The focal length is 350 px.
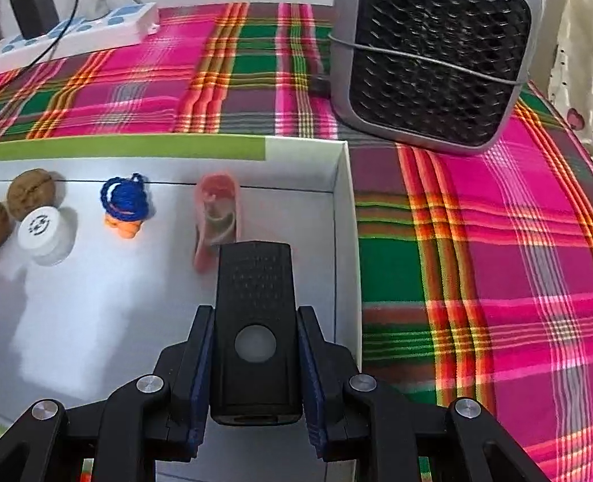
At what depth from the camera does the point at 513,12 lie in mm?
122

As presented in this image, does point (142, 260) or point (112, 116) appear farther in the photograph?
point (112, 116)

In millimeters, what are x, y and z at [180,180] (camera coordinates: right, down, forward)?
(-61, -32, 177)

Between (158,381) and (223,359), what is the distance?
0.028 m

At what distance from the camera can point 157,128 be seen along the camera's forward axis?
20.9 cm

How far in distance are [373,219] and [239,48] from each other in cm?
21.4

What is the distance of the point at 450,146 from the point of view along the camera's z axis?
0.644ft

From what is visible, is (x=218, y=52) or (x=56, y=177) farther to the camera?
(x=218, y=52)

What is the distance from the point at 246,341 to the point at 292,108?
16.8 cm

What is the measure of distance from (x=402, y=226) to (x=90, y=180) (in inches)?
6.92

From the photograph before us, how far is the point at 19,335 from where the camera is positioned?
0.409ft

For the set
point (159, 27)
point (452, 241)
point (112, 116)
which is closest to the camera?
point (452, 241)

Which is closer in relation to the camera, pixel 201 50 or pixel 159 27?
pixel 201 50

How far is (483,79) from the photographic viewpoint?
15.5 cm

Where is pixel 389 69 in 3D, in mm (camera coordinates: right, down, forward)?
(52, -89, 167)

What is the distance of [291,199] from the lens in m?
0.178

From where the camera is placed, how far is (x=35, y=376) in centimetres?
11.6

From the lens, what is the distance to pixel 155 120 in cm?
21.4

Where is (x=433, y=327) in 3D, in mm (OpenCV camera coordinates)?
(61, 38, 145)

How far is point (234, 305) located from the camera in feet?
0.369

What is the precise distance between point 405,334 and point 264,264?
0.228 feet

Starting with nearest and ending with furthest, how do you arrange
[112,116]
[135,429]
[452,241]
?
[135,429] → [452,241] → [112,116]

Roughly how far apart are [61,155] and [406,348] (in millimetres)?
203
